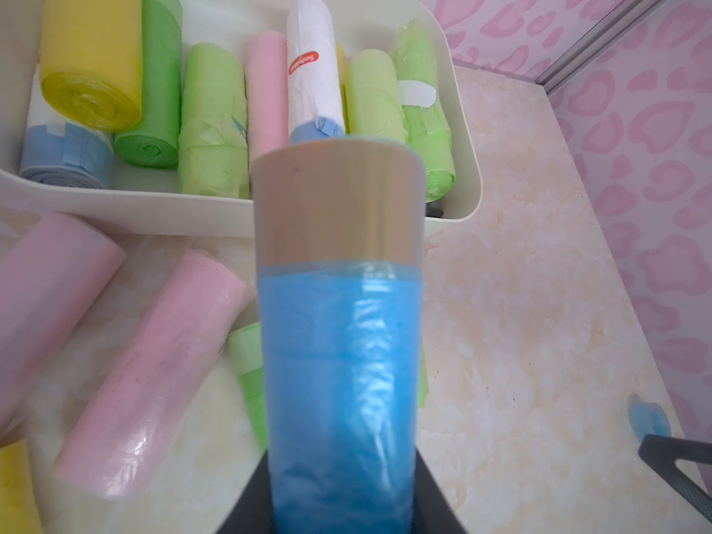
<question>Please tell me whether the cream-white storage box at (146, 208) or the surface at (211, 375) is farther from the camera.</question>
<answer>the surface at (211, 375)</answer>
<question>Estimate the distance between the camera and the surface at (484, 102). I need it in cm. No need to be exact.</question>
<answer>about 48 cm</answer>
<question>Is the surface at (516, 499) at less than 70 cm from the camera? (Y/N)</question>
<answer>Y</answer>
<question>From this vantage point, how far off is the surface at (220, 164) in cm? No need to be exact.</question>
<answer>about 21 cm</answer>
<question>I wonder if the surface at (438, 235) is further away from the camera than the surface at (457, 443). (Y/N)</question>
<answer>Y</answer>
